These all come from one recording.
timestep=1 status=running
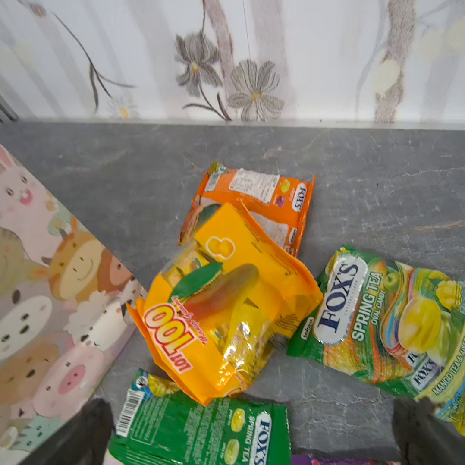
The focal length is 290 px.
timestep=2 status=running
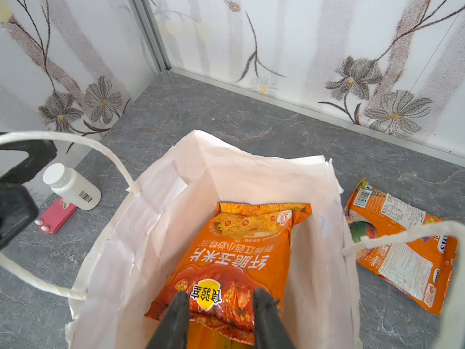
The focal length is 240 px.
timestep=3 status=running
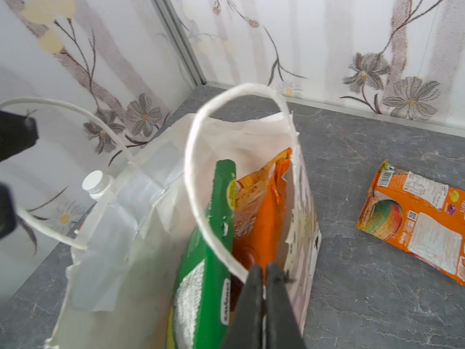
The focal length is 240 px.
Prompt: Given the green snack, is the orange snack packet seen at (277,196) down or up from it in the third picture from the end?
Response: up

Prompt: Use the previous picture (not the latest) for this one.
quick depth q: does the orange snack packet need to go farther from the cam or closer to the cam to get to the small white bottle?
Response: farther

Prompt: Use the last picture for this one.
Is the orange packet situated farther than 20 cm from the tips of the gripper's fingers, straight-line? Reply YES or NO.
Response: YES

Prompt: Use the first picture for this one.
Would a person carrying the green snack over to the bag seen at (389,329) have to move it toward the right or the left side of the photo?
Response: right

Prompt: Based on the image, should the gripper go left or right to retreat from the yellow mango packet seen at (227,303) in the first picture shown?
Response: right

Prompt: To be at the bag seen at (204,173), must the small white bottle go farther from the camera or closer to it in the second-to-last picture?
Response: closer

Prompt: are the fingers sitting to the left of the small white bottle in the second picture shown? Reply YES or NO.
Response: NO

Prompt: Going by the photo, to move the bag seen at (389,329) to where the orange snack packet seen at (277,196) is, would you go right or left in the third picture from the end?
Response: left

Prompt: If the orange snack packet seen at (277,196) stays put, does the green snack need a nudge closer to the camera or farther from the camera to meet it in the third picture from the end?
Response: farther

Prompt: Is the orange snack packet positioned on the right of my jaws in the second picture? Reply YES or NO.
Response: YES

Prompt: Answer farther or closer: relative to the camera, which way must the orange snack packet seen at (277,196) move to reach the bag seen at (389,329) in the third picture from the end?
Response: closer

